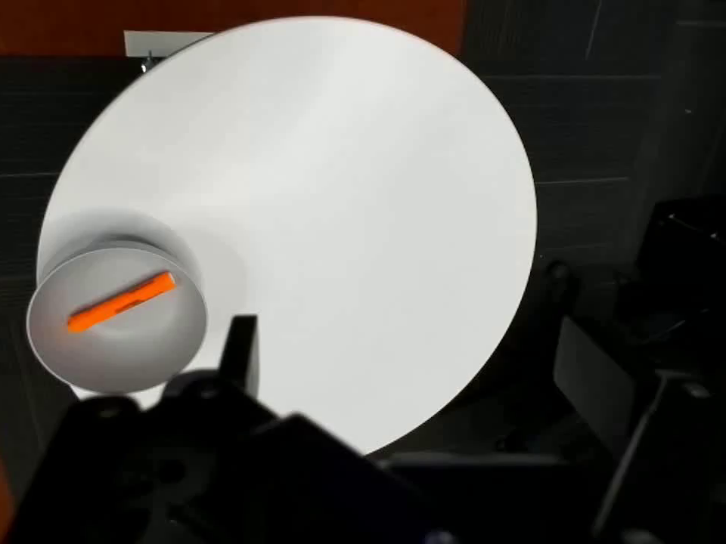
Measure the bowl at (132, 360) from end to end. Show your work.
Physical size ≈ 16.6 cm
Edges: (39, 359), (194, 281)
Size in pixels = sqrt((194 - 39)^2 + (359 - 281)^2) = 174 px
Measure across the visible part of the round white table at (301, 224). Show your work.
Physical size ≈ 58.2 cm
Edges: (58, 179), (531, 267)
Size in pixels = sqrt((531 - 58)^2 + (267 - 179)^2) = 481 px
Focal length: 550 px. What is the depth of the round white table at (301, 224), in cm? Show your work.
Depth = focal length * physical size / size in pixels = 550 * 58.2 / 481 = 66.5 cm
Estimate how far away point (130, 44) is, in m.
1.162
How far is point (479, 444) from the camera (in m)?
2.076
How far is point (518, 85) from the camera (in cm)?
150.7
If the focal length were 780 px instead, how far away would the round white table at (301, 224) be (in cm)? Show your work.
Depth = focal length * physical size / size in pixels = 780 * 58.2 / 481 = 94.4 cm
